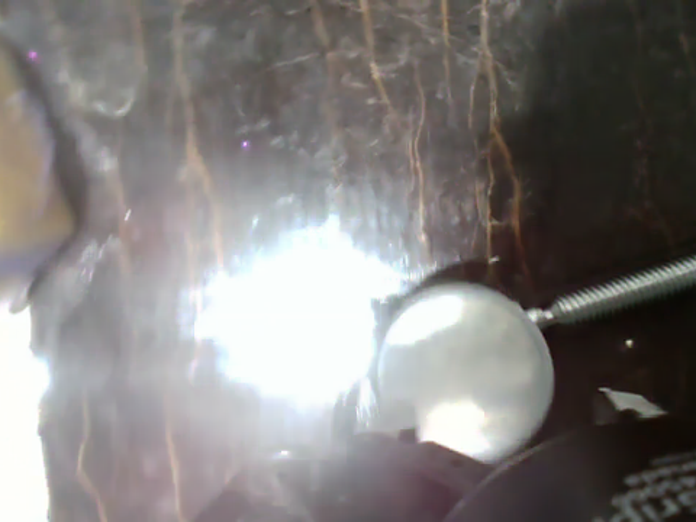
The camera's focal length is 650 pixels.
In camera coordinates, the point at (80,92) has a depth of 32.9 cm.
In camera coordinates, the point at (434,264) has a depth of 32.0 cm.
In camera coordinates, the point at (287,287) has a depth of 32.6 cm.
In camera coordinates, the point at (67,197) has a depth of 33.3 cm.
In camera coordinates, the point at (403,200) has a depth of 31.9 cm.
